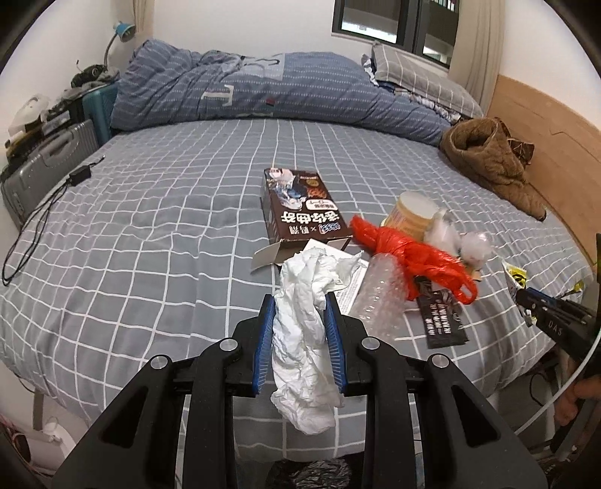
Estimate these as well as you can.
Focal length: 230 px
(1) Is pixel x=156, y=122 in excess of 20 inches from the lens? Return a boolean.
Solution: true
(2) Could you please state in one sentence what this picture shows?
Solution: A black gripper is positioned around a crumpled white item above a bed on which various packages and a folded bedcover rest.
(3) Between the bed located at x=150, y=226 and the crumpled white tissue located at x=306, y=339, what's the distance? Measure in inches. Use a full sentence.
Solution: Between the bed located at x=150, y=226 and the crumpled white tissue located at x=306, y=339, the distance is 12.5 inches.
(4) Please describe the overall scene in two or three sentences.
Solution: The photograph shows a bedroom with a large bed beneath a window, on which assorted packaging and other small items have been left. A black gripper with blue pads extends from the bottom of the view and is positioned around a crumpled white item. Part of another black device and a person's hand are visible at the right edge.
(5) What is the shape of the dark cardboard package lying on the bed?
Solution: The package is a rectangular box.
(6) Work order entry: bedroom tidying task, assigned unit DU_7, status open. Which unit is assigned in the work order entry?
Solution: Unit DU_7
